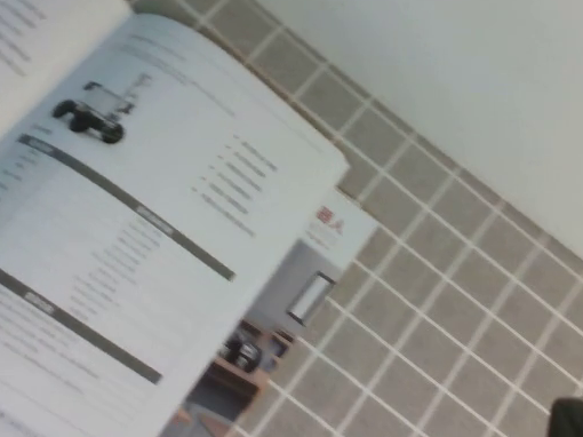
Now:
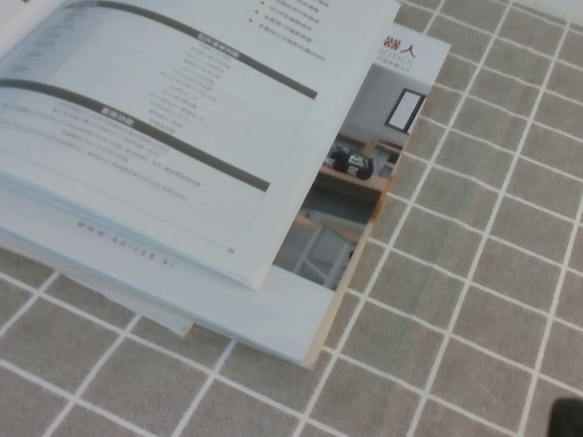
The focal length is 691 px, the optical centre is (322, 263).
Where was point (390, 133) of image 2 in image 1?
[288, 322]
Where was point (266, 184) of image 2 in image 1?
[159, 377]
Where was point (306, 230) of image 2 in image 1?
[182, 424]
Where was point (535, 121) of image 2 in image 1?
[424, 314]
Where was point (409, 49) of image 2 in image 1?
[338, 225]
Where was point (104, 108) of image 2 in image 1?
[29, 292]
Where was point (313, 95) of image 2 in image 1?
[230, 277]
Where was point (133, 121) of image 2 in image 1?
[52, 309]
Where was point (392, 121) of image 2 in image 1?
[294, 309]
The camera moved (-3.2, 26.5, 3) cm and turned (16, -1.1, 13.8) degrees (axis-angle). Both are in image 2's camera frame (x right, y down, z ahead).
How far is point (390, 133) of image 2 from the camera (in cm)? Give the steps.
Match in image 1: (288, 322)
Lens distortion: small
Corrected for the turn = (288, 322) rotated by (-16, 1.1, -13.8) degrees = (340, 530)
Shift in y = 530 - 133 = 397 px
Pixels from centre = 530 - 263 = 267 px
Depth = (focal length · move down - pixels from centre · move ahead) / shift = (691 · 26.5 - 267 · 3) / 397 = (18311.5 - 801) / 397 = 17510.5 / 397 = 44.1 cm
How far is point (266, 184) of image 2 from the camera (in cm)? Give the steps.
Match in image 1: (159, 377)
Lens distortion: small
Corrected for the turn = (159, 377) rotated by (-16, 1.1, -13.8) degrees = (217, 627)
Shift in y = 627 - 184 = 443 px
Pixels from centre = 627 - 263 = 364 px
Depth = (focal length · move down - pixels from centre · move ahead) / shift = (691 · 26.5 - 364 · 3) / 443 = (18311.5 - 1092) / 443 = 17219.5 / 443 = 38.9 cm
